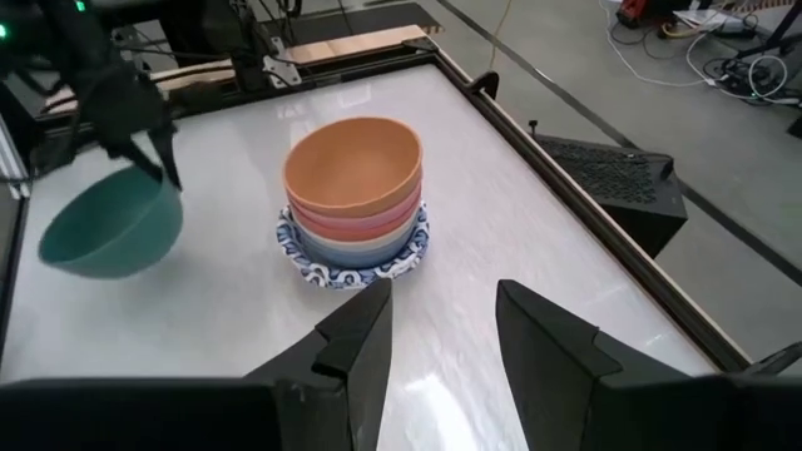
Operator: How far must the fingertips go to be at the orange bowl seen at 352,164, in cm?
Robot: Approximately 38.2 cm.
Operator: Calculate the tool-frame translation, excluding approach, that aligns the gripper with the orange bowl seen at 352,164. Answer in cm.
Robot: To center the orange bowl seen at 352,164 on the tool axis, the gripper moves 7.0 cm to the left and 4.1 cm down.
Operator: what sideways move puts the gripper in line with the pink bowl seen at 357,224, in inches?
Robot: 2.2 in to the left or so.
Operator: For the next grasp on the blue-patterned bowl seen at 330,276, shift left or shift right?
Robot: Left, no doubt.
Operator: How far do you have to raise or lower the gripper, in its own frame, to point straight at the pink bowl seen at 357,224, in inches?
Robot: The gripper's vertical error to the pink bowl seen at 357,224, expressed in its own frame, is 3.1 in down.
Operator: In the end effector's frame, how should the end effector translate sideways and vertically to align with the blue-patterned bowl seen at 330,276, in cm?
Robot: The gripper should go 9.0 cm to the left and 14.7 cm down.
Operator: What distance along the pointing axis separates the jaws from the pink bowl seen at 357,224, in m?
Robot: 0.270 m along the approach axis.
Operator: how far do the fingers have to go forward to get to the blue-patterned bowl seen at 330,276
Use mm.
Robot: 298 mm or so.
